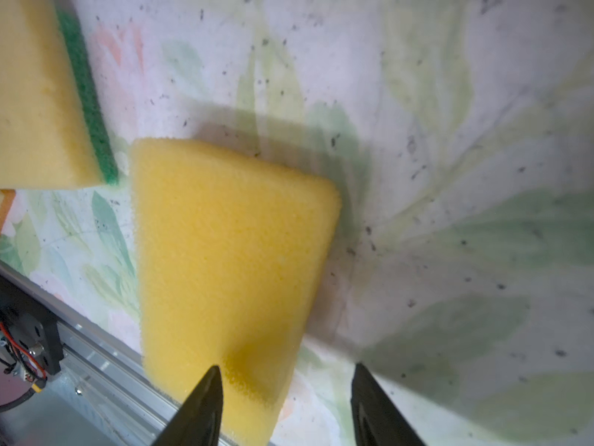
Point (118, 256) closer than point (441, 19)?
No
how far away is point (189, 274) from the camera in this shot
9 centimetres.
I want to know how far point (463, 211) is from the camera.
It's 8 centimetres away.
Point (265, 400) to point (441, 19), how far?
It's about 12 centimetres.
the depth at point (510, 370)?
Estimated at 8 centimetres.
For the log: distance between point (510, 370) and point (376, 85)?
Estimated: 9 centimetres.
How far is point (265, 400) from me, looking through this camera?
About 9 centimetres from the camera.
